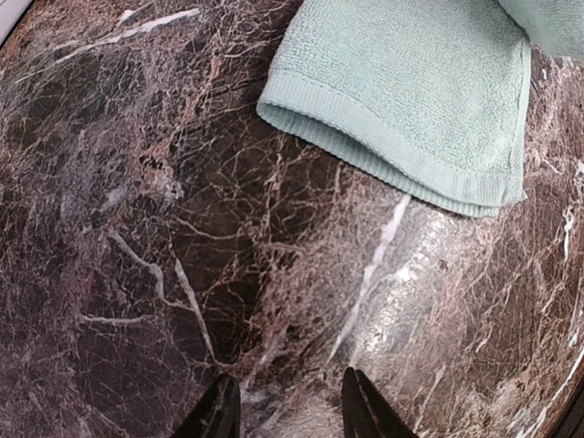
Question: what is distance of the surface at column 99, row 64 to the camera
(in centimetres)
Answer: Around 12.5 centimetres

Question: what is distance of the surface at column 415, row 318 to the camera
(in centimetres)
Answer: Around 12.5 centimetres

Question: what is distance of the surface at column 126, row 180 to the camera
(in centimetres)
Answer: Around 12.3 centimetres

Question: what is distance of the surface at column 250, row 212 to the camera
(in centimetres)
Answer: Around 12.5 centimetres

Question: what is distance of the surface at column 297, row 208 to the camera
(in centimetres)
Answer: Around 12.6 centimetres

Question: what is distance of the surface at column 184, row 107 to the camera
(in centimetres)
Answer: Around 12.6 centimetres

